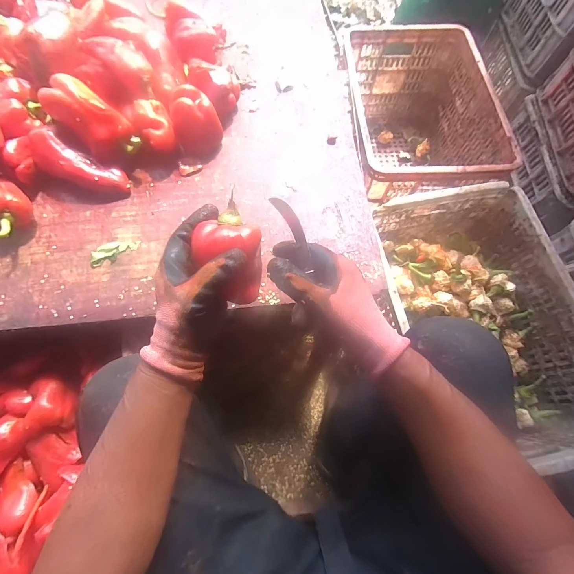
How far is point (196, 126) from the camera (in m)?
0.507
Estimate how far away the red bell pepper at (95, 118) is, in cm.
50.1
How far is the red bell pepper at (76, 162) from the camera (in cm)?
50.9
